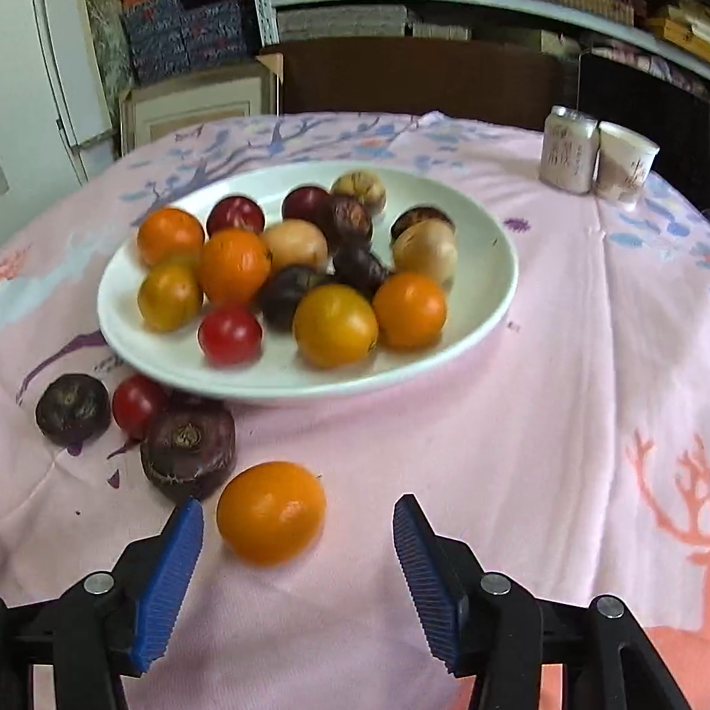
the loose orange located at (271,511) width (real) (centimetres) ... 4.0
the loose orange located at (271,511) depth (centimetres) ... 13.7
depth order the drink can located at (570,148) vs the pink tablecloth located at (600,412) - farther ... drink can
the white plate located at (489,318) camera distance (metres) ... 0.173
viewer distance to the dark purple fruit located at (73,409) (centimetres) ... 18.9
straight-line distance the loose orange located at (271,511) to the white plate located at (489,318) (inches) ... 5.0
